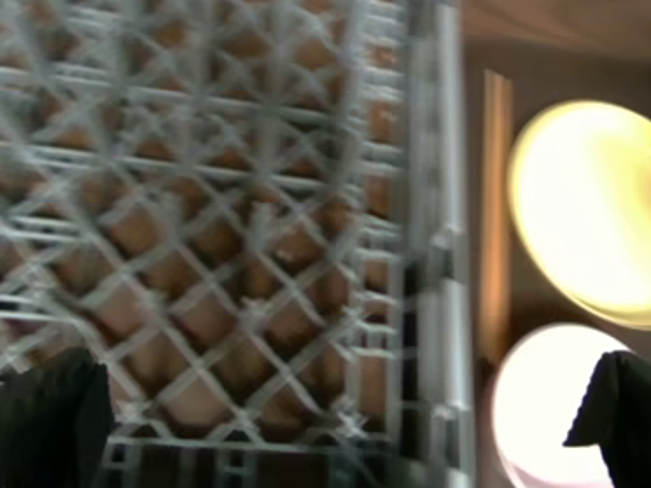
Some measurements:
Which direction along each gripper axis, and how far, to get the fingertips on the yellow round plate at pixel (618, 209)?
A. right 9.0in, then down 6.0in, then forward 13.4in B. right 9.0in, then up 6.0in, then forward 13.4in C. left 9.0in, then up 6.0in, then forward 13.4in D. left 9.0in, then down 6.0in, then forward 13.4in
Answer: A. right 9.0in, then down 6.0in, then forward 13.4in
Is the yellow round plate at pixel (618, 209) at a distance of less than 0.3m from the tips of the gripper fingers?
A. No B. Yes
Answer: A. No
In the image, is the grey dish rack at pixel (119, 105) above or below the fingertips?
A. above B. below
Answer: A. above
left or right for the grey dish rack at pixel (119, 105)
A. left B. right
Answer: A. left
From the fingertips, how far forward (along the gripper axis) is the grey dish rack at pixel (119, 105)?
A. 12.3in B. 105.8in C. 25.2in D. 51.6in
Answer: A. 12.3in
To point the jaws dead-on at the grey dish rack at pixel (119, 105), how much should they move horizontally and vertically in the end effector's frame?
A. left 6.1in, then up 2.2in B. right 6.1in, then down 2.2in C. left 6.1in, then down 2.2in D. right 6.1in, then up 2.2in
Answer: C. left 6.1in, then down 2.2in
